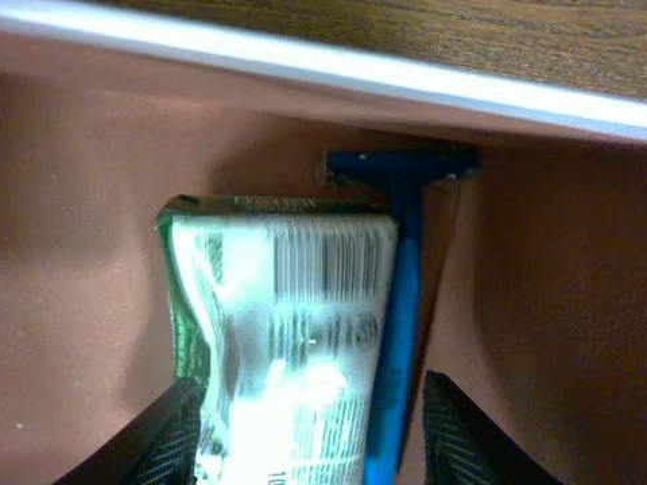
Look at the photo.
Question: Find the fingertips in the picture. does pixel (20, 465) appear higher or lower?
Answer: Pixel (20, 465) is lower in the picture.

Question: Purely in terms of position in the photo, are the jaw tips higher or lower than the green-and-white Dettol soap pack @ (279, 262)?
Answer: The jaw tips are lower in the photo.

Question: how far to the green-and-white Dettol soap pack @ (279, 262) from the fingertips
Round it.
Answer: 3 centimeters from the fingertips.

